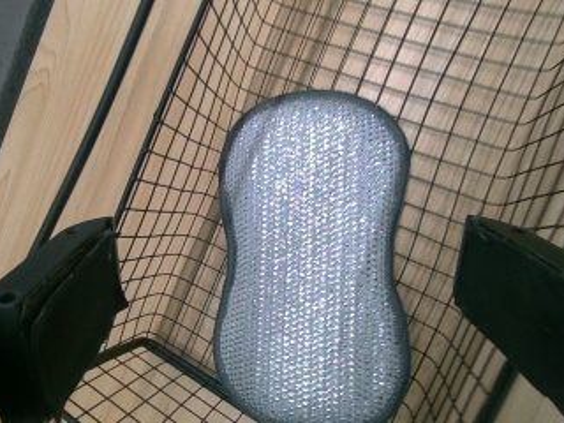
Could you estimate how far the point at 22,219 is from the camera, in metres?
0.27
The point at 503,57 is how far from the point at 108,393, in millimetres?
301
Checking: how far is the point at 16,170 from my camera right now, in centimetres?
27
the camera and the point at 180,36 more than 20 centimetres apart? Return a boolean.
true
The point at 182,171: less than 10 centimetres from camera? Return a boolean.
false
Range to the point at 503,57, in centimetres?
20
